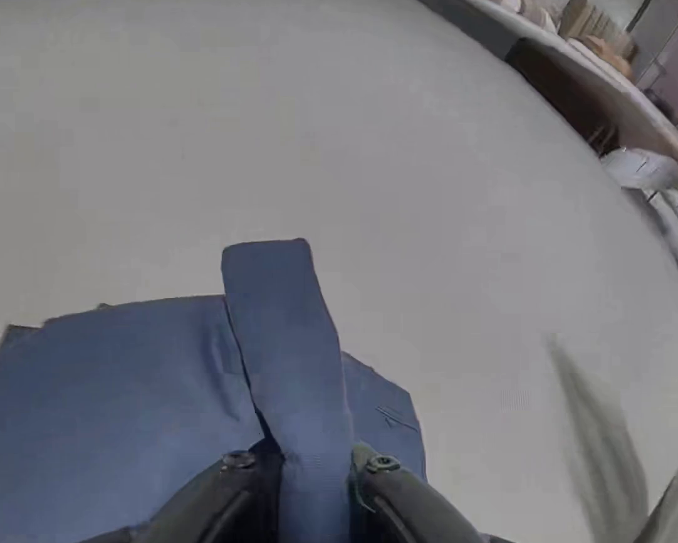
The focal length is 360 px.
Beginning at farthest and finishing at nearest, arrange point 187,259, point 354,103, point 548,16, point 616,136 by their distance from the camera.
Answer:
1. point 548,16
2. point 616,136
3. point 354,103
4. point 187,259

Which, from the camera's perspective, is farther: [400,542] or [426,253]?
[426,253]

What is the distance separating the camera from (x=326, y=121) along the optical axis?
0.318 meters

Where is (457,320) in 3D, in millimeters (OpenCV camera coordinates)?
(80, 32, 230)

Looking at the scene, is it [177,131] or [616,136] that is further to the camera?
[616,136]

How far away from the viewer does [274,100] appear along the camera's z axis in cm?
31.6

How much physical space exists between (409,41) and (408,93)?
0.254m

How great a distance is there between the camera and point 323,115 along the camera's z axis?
1.060 feet

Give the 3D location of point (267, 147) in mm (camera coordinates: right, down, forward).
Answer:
(-57, -101, 273)

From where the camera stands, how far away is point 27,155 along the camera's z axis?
0.205 meters

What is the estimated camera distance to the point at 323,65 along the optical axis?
15.48 inches

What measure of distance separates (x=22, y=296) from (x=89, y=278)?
45 millimetres

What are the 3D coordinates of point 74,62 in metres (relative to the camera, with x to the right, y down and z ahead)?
(-0.298, -0.248, 0.289)

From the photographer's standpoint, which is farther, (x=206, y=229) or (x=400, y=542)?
(x=206, y=229)

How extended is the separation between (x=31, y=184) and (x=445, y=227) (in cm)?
32.4

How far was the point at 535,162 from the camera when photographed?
42.1 cm

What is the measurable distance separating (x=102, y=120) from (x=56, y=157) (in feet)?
0.182

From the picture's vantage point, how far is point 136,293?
0.577 feet

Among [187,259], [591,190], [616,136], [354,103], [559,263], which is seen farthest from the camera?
[616,136]

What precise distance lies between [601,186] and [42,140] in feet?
2.408

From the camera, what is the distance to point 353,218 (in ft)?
0.834

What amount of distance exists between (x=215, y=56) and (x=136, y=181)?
8.89 inches

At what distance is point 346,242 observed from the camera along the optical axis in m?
0.239
